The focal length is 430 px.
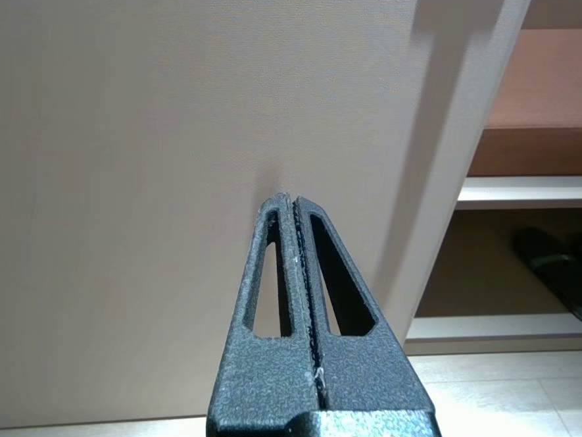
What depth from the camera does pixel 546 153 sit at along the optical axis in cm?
69.1

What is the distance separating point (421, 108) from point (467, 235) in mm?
766

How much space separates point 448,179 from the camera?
516 millimetres

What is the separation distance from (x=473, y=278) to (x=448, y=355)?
19.5 centimetres

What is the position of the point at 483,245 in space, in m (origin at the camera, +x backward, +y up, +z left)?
(-1.107, -0.067, -0.477)

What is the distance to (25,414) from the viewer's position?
735 mm

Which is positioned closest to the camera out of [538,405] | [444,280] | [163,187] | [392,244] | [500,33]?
[500,33]

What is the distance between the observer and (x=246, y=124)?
434 mm

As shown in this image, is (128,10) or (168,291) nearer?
(128,10)

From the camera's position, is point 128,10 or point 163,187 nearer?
point 128,10

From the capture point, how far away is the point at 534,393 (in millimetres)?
896

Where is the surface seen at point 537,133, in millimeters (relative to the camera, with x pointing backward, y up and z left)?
(-667, 126, -364)

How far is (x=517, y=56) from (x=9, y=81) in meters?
0.870

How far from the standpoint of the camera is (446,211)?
545 millimetres

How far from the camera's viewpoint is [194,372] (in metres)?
0.704

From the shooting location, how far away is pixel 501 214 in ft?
3.896

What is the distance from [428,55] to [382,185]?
150 mm

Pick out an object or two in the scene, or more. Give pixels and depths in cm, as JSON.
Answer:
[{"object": "pale door", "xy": [62, 146], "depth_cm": 42.1}]
